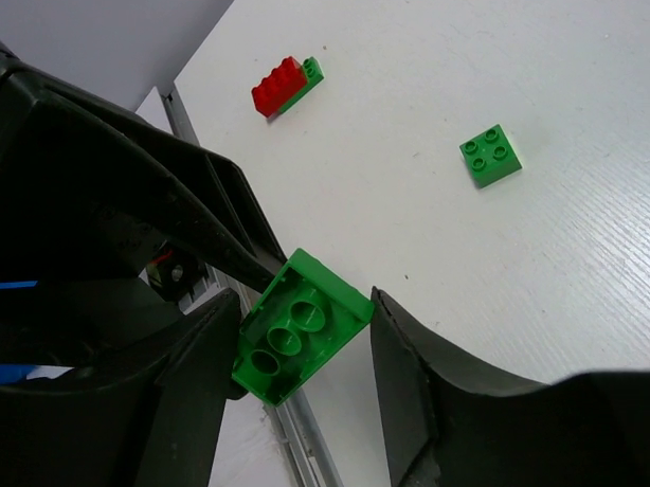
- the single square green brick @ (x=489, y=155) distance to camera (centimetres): 30.1
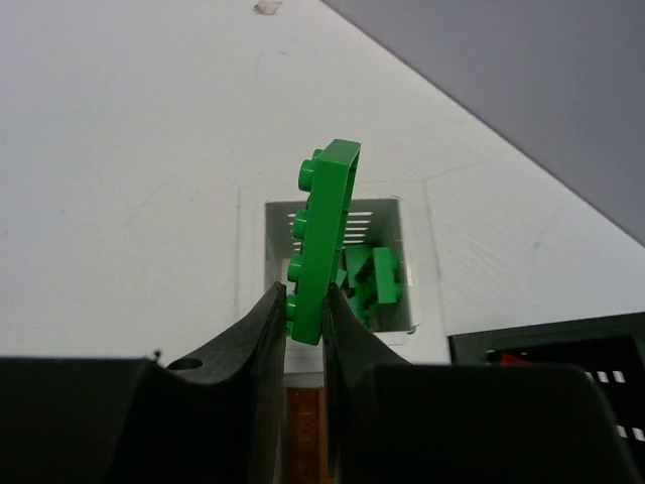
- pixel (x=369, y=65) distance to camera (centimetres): 41.6
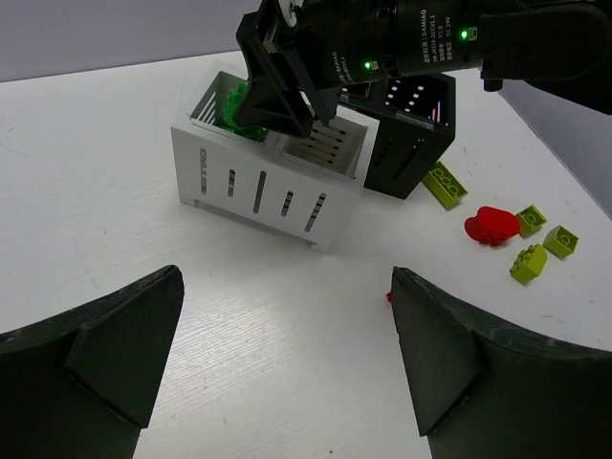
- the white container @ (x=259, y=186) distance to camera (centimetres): 38.6
